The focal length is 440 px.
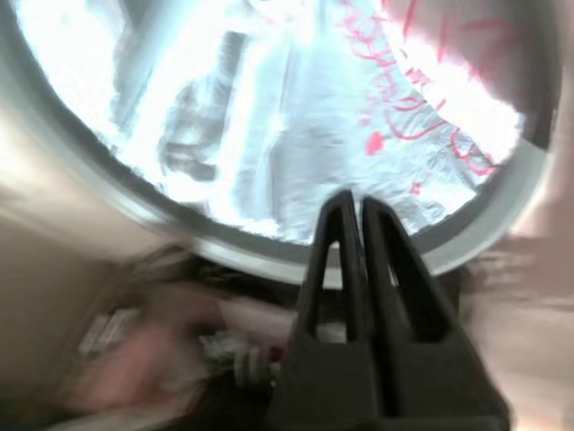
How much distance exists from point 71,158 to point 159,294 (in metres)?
0.293

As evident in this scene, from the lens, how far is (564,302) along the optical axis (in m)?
0.682

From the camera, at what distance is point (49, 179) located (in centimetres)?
90.0

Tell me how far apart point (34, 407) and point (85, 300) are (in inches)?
29.03

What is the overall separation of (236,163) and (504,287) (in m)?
0.621

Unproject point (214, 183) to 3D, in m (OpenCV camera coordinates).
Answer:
(-0.042, -0.019, 0.269)

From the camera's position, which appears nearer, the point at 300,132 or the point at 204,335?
the point at 300,132

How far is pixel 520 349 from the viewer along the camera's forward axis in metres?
0.842

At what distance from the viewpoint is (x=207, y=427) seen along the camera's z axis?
1.507ft

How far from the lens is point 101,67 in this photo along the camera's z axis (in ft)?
0.775

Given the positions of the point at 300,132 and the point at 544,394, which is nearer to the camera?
the point at 300,132

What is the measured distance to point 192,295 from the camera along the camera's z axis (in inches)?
19.30

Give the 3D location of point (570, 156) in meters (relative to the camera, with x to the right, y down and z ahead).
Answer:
(0.327, -0.068, 0.478)

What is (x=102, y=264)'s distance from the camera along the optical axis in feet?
3.819

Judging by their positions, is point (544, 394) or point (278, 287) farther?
point (544, 394)

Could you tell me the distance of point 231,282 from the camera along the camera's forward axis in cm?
48.0

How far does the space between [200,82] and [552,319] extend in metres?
0.748
